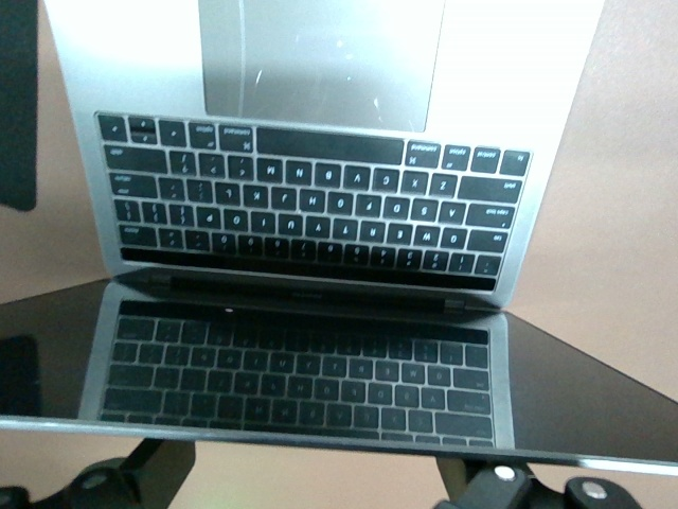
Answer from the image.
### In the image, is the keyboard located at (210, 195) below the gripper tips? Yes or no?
no

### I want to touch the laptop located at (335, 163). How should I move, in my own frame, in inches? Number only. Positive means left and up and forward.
(-0.2, 4.5, 4.3)

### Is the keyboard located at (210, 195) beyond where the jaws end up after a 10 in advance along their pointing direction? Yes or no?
no

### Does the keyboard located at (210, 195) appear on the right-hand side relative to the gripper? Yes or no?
no

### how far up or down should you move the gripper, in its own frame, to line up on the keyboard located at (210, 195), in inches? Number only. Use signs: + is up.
3.7

